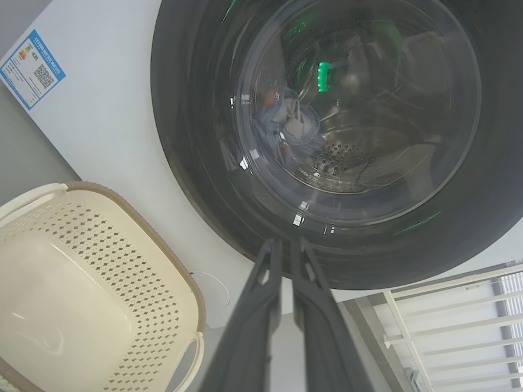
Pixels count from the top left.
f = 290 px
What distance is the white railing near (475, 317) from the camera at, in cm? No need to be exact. ~126 cm.
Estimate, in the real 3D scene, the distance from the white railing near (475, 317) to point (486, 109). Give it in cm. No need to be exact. ~145 cm.
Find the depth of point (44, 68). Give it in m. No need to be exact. ~0.43 m.
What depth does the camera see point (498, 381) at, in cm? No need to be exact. ~129 cm.
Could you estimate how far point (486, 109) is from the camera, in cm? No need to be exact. ~30 cm.
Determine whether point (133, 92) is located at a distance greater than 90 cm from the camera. No.
